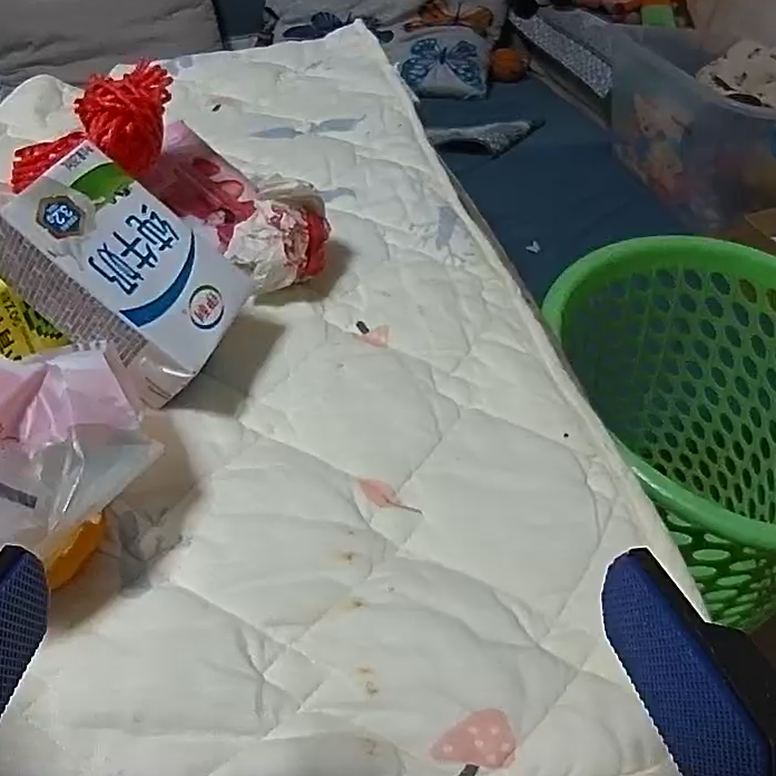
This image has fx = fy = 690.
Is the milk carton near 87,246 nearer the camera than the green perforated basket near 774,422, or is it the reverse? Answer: the milk carton
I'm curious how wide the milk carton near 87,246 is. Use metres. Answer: 0.071 metres
